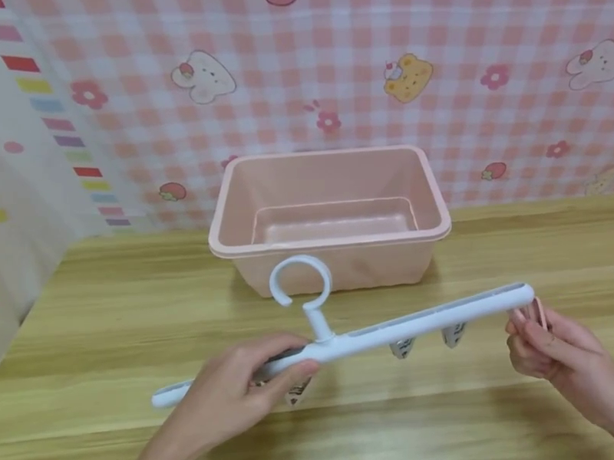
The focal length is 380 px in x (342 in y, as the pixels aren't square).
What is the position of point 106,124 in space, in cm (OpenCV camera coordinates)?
(-25.2, -15.0, 55.7)

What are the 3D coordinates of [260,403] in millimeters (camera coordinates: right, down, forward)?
(-37, 155, 314)

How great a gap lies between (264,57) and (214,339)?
1.329ft

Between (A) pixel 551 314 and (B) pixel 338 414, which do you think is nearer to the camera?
(A) pixel 551 314

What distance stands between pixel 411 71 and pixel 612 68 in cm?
27.3

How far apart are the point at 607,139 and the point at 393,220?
0.366 meters

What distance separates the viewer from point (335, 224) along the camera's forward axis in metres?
0.675

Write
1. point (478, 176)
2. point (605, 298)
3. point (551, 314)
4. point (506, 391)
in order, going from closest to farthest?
point (551, 314)
point (506, 391)
point (605, 298)
point (478, 176)

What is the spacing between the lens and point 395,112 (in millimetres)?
547

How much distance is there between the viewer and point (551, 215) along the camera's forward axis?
606 millimetres

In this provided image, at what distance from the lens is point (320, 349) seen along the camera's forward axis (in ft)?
1.144

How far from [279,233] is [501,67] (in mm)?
439

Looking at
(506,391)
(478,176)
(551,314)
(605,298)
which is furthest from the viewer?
(478,176)

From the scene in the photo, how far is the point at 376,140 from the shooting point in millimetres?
583

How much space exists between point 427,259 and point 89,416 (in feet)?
1.483

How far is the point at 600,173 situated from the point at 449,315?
49.9 cm

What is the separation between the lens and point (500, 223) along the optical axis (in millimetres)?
607

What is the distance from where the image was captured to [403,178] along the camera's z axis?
0.605 meters

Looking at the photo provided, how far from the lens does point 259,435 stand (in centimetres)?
42.6

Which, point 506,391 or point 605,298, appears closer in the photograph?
point 506,391

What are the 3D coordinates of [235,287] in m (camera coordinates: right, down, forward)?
(-0.103, 0.096, 0.591)

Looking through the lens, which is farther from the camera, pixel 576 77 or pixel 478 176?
pixel 478 176

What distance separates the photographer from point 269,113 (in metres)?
0.557
